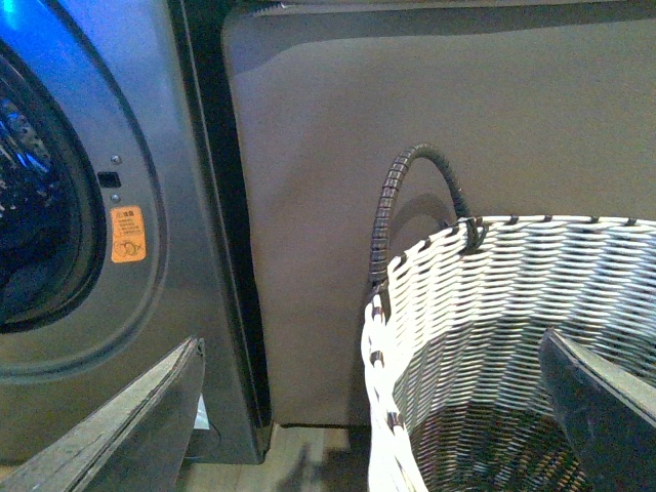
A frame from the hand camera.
The basket at (513, 267) — depth? Roughly is fine. Reply in plain English.
Looking through the camera, the basket at (513, 267) is about 39 cm away.
how far the spot at (135, 450) from the basket at (513, 267)
Roughly is fine. Reply in plain English.
Taking depth into account, the spot at (135, 450) and the basket at (513, 267) are 38 cm apart.
Using depth, how far is the spot at (50, 373) from the spot at (542, 192)? Roughly is fine. Reply in plain English.
The straight-line distance between the spot at (50, 373) and the spot at (542, 192) is 61 cm.
Tell me how far into the scene the spot at (625, 90) sits, measured from the camera. Roughly is fine. Reply in plain English.
The distance from the camera to the spot at (625, 90) is 32 cm.
Estimate the extra distance from the camera to the spot at (197, 39) compared with the spot at (392, 415). Roughly is fine. Reply in plain English.
Behind the spot at (392, 415), at a greater camera distance, sits the spot at (197, 39), by 16 cm.
